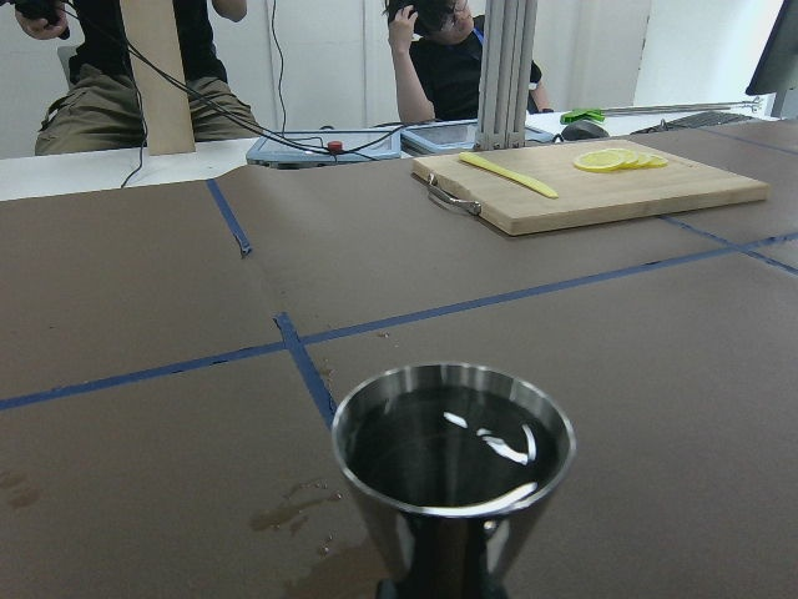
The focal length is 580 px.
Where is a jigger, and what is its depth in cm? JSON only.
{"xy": [453, 452], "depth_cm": 16.7}
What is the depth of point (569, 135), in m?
1.35
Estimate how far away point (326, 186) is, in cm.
67.5
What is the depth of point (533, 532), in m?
0.24
